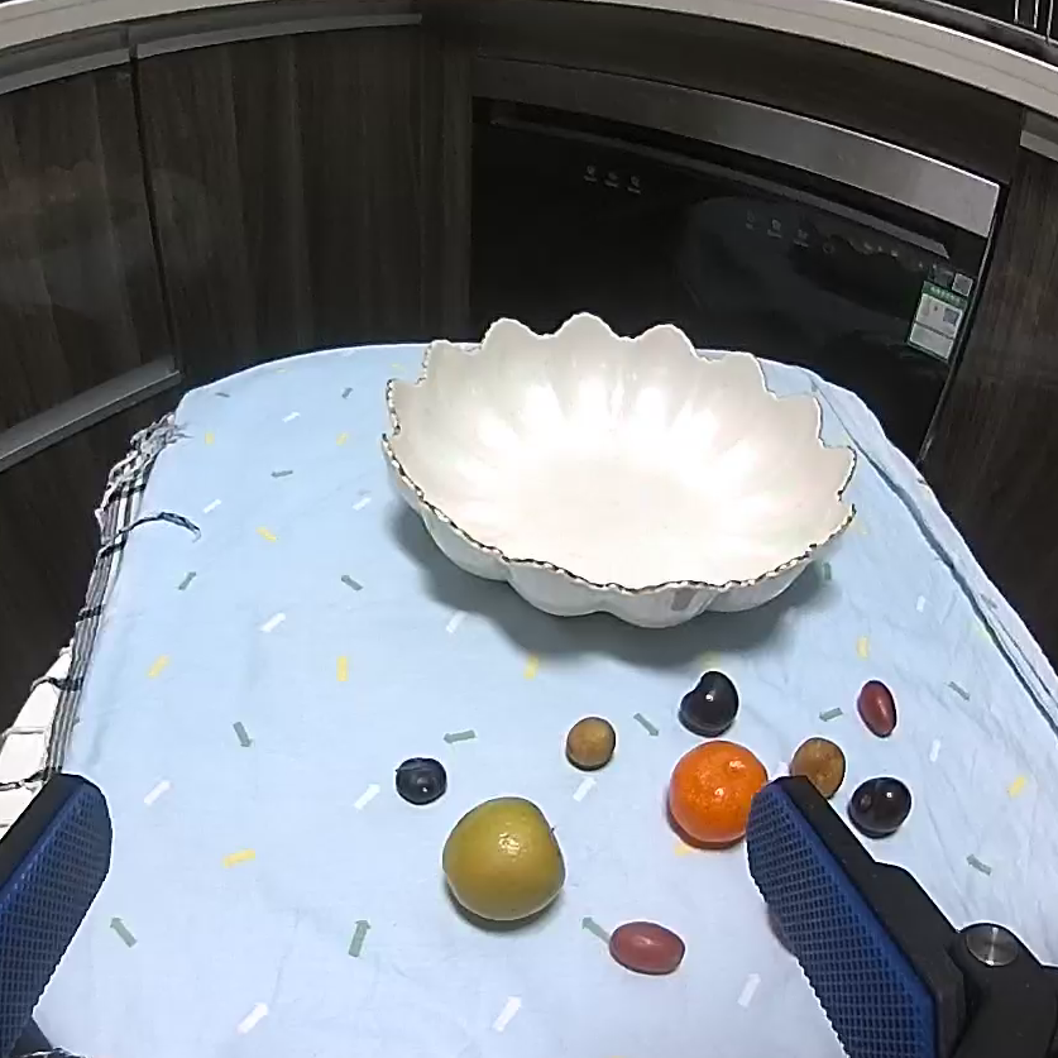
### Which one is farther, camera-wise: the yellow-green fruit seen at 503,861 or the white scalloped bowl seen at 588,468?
The white scalloped bowl.

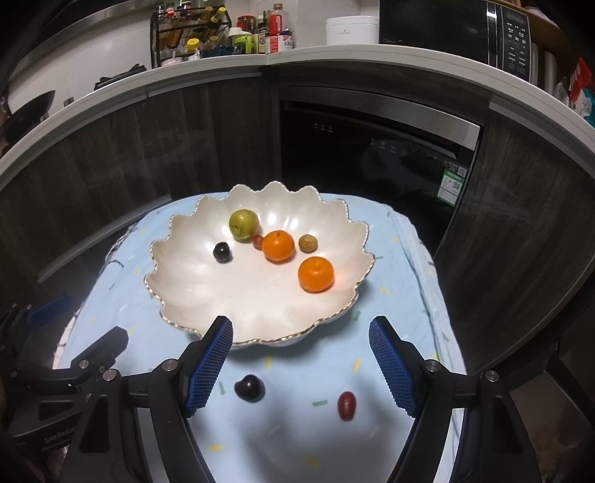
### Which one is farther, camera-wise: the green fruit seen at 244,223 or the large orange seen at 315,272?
The green fruit.

